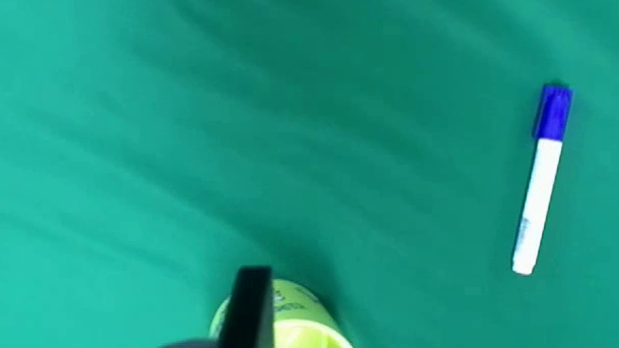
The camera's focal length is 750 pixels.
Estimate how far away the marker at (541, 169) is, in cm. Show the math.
Real size ≈ 13.5 cm
Opposite edges: (522, 275), (558, 85)
Size in the image = √((558 − 522)² + (275 − 85)²) = 193 px
Depth = focal length × real size ÷ size in the image = 750 × 13.5 ÷ 193 = 52.5 cm
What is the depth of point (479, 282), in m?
0.535
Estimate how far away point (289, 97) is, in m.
0.485
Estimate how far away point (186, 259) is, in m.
0.487
